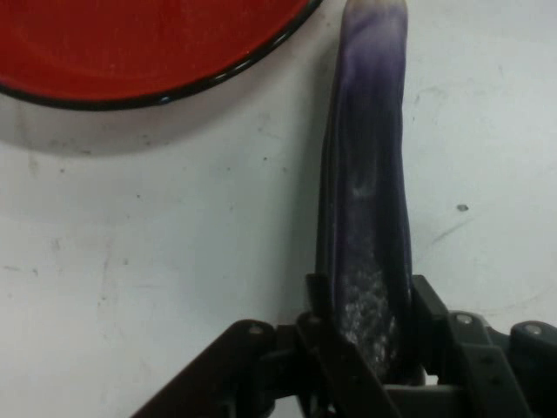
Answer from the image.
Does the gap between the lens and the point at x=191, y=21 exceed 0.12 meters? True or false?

true

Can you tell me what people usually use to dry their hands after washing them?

A towel

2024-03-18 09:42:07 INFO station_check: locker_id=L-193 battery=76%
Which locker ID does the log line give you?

L-193

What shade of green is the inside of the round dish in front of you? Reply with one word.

Red.

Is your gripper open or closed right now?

It's open, with the fingers apart on either side of the long object.

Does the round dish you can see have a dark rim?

Yes, the dish has a dark rim.

